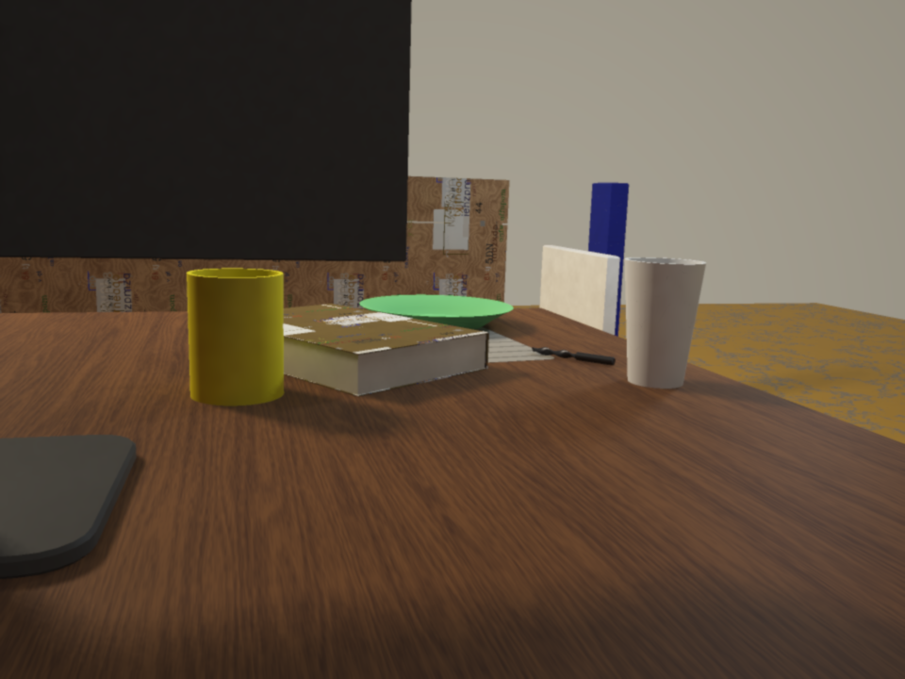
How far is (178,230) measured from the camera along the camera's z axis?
1.269 ft

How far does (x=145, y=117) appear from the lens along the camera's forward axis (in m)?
0.37

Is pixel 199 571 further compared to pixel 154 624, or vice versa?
pixel 199 571

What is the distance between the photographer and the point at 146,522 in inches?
14.92

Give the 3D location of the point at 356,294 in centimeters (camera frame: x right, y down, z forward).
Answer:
(-15.9, -7.5, 129.1)

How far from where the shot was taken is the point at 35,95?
36.1cm

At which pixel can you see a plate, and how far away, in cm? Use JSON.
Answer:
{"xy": [440, 308], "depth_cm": 105.9}

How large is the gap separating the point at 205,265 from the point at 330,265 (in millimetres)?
194

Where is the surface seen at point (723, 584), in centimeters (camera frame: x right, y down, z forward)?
(11.8, 10.6, 33.7)

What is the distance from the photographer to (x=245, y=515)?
39.1 cm

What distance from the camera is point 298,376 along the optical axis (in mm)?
680

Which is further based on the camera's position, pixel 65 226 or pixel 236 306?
pixel 236 306

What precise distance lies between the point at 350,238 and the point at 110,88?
0.436 ft

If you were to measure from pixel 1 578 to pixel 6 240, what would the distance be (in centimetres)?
15.6

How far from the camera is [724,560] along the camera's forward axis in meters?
0.36

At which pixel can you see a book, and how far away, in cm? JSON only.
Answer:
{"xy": [375, 349], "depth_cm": 63.8}

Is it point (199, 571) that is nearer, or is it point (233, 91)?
point (199, 571)

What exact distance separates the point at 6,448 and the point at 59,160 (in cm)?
18.3

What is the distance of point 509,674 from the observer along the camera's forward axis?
268 millimetres
